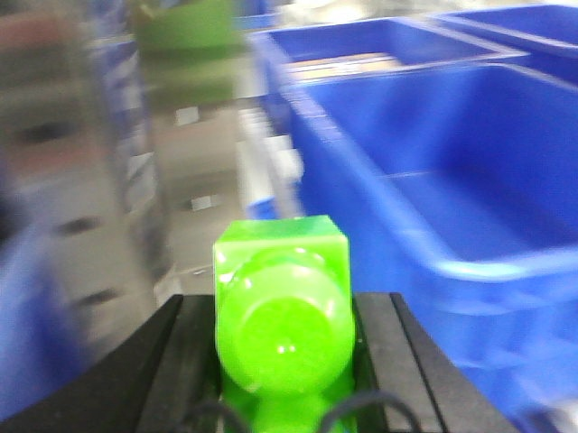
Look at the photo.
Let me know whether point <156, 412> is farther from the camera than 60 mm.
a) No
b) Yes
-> b)
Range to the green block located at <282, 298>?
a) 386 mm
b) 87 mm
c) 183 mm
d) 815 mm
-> b)
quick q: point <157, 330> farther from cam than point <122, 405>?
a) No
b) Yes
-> b)
